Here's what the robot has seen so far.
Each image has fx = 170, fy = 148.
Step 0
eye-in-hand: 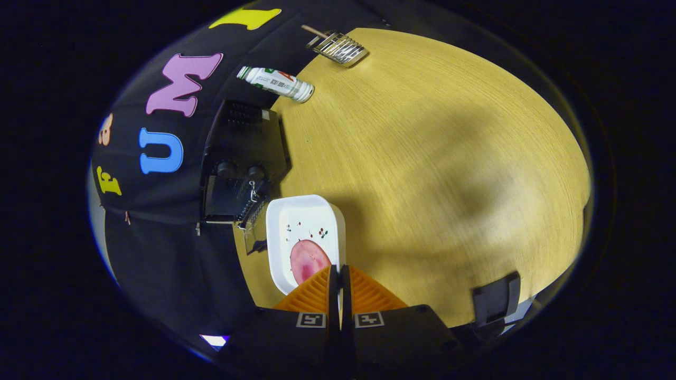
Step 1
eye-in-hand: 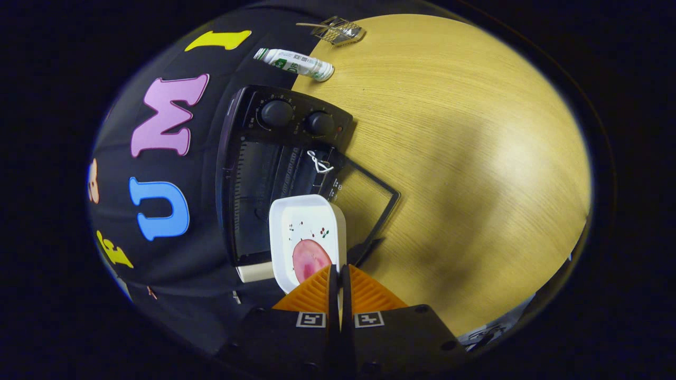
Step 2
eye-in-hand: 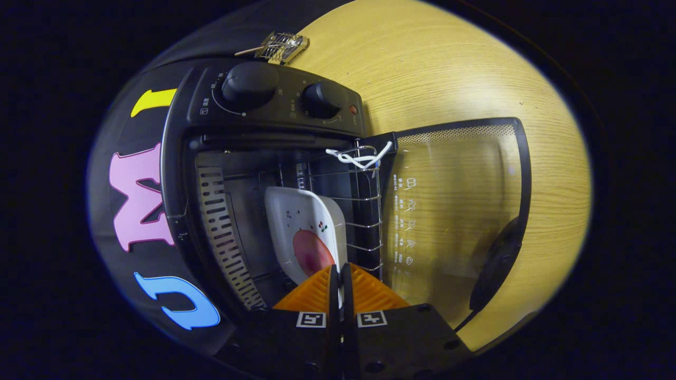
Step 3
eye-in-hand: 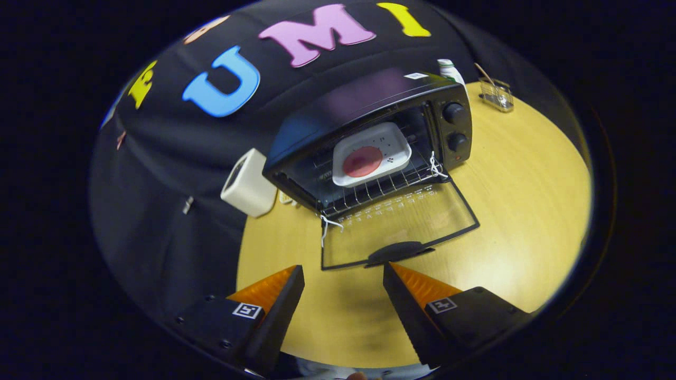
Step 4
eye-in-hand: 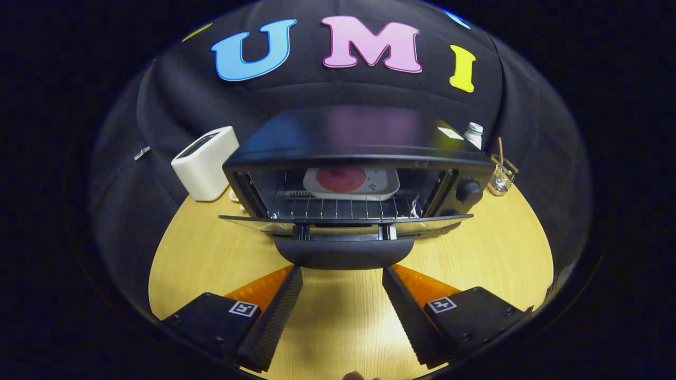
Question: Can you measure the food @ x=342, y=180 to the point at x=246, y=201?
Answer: 15.3 centimeters

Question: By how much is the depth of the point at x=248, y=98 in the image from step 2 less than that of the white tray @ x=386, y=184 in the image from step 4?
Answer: 18.4 centimeters

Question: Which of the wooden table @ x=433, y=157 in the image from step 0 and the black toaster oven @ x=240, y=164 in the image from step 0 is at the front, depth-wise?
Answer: the wooden table

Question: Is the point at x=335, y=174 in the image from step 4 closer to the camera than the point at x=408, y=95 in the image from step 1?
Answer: no

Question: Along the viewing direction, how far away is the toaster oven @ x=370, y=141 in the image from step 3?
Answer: 33.3 centimeters

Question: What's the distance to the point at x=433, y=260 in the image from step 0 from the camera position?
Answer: 16.3 centimeters

